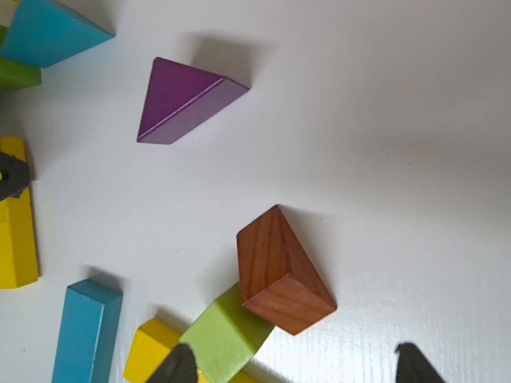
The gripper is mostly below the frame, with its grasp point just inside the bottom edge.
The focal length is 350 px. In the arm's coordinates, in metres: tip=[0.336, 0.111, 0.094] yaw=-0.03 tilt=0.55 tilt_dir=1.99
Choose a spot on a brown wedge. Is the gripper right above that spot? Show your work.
Brown wedge: pixel (283, 273)
Spot straight below the gripper: (333, 281)
Error right in the picture ≈ -0.019 m
Error up in the picture ≈ 0.008 m
Picture right, in the arm's axes = (cos(yaw), sin(yaw)) = (cos(-0.03), sin(-0.03)) = (1.000, -0.030)
Picture up, in the arm's axes = (-sin(yaw), cos(yaw)) = (0.030, 1.000)
Move = error right * picture right + error up * picture up = -0.019 * (1.000, -0.030) + 0.008 * (0.030, 1.000) = (-0.019, 0.009) m
New position = tip + move = (0.336, 0.111) + (-0.019, 0.009) = (0.317, 0.120) m
Length of the move = sqrt((-0.019)^2 + 0.009^2) = 0.021 m
Lined up (within 0.02 m)? 0.021 >= 0.02, so no
